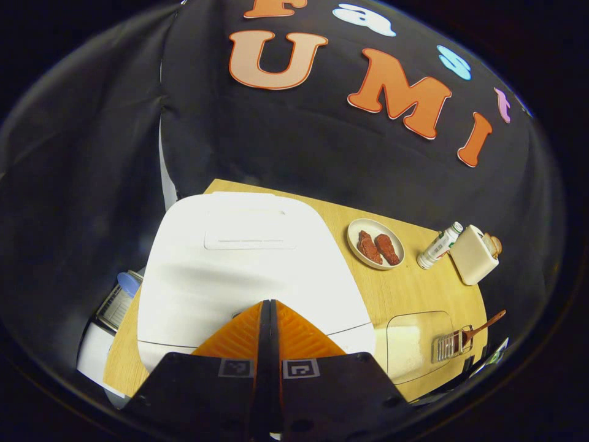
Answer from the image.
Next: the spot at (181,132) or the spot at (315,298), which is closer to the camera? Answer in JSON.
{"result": "spot at (315,298)"}
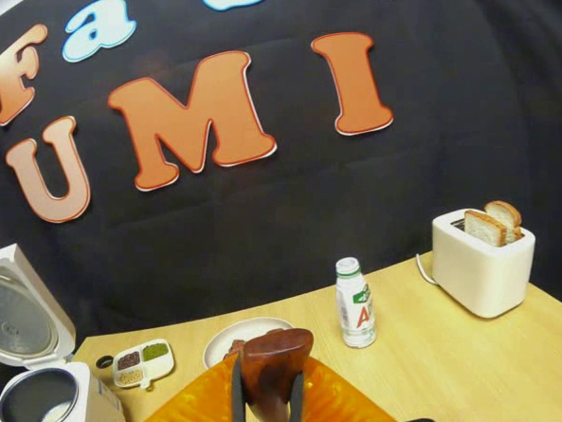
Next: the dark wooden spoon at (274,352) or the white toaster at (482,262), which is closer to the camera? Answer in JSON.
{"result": "dark wooden spoon"}
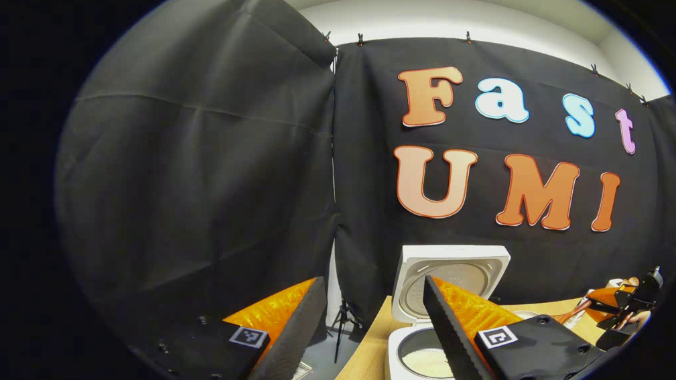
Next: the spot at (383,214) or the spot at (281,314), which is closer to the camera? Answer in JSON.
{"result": "spot at (281,314)"}
